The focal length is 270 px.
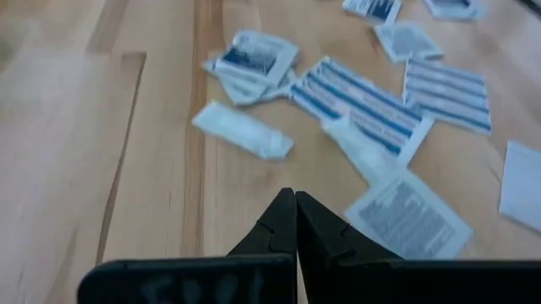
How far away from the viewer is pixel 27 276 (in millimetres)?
114

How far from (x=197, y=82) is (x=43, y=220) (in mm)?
113

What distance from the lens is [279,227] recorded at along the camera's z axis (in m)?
0.073

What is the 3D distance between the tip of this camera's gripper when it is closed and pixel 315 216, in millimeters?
28

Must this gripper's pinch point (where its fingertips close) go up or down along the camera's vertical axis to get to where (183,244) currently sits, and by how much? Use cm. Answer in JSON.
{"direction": "down", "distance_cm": 2.2}

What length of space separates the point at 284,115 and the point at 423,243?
10.3 cm

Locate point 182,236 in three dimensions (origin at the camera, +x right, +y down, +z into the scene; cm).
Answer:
(-4.2, 3.8, 12.7)

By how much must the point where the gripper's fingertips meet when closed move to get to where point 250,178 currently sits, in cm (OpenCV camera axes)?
(-2.2, -0.6, 3.7)

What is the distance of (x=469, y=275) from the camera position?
35 mm

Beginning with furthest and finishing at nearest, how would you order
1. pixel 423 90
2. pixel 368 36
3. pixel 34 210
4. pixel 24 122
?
1. pixel 368 36
2. pixel 423 90
3. pixel 24 122
4. pixel 34 210

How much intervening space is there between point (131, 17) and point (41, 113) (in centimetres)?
10.8

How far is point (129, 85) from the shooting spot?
179 millimetres

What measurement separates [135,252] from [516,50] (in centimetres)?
32.1

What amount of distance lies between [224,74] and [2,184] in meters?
0.134

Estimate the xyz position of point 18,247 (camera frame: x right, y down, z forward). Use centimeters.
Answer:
(-11.2, 4.1, 12.0)

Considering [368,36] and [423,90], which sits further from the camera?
[368,36]

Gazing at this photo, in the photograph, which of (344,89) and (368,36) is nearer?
(344,89)

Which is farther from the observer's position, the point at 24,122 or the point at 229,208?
the point at 24,122

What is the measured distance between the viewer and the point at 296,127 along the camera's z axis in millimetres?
168

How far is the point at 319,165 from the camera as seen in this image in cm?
15.4

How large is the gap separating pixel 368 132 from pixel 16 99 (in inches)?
8.54

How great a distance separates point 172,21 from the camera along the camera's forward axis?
222 millimetres

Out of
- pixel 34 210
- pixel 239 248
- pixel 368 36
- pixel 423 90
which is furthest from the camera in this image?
pixel 368 36

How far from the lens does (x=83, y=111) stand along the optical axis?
0.164m

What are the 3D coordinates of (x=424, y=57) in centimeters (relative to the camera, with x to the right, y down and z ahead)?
(12.1, -7.7, 21.7)

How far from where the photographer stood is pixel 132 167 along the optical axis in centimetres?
14.5

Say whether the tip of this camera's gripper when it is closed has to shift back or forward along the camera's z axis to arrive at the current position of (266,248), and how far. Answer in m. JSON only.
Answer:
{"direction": "back", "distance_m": 0.048}
